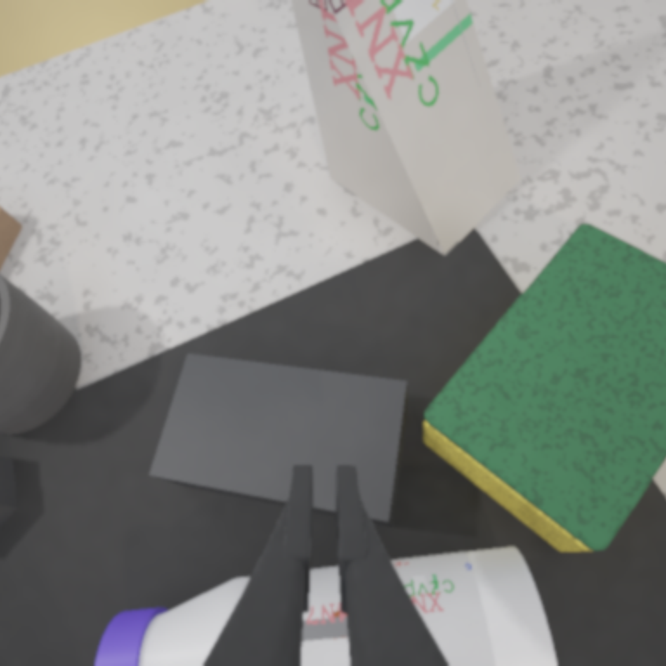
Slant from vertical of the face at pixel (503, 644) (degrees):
87 deg
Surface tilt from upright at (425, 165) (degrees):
29 deg
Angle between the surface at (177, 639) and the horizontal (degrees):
30 deg
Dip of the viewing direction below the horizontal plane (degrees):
64 deg
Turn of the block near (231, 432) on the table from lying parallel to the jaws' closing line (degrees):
11 deg
